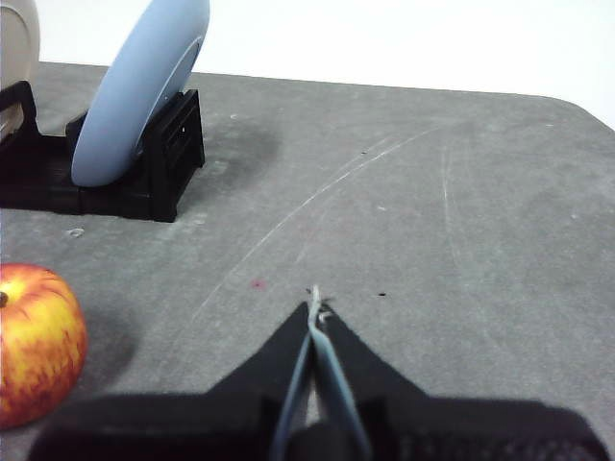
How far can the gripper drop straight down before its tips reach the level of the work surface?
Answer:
11.4 centimetres
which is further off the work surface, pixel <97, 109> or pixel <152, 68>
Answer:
pixel <152, 68>
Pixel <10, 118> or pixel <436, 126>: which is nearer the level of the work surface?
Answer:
pixel <436, 126>
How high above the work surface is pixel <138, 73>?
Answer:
12.8 centimetres
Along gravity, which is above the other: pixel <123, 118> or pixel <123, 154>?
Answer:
pixel <123, 118>
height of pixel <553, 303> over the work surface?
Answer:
0.0 centimetres
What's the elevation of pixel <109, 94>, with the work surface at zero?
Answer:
11.7 centimetres
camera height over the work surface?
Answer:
21.1 centimetres
